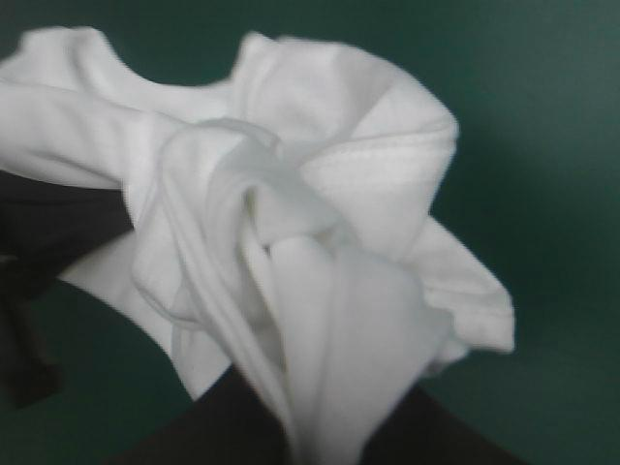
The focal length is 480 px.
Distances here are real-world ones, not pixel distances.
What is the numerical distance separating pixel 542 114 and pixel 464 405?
12.2 cm

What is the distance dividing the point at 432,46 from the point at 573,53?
0.052 m

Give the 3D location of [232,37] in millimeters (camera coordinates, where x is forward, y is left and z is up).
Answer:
(251, 40, 90)

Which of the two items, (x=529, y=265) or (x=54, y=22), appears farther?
(x=54, y=22)

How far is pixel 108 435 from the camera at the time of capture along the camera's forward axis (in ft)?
1.038

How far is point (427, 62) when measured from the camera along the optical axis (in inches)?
7.90

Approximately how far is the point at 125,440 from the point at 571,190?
0.293 m

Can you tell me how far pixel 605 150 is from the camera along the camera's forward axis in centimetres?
17.3

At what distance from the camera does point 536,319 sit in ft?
0.614

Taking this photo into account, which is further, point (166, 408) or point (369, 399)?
point (166, 408)

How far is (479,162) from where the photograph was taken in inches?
7.67

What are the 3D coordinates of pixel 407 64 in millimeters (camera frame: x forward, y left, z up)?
(205, -42, 62)

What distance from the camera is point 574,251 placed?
18.0 cm

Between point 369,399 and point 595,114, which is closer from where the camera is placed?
point 369,399

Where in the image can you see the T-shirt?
[320,252]

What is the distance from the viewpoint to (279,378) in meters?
0.083

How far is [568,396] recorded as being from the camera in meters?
0.183
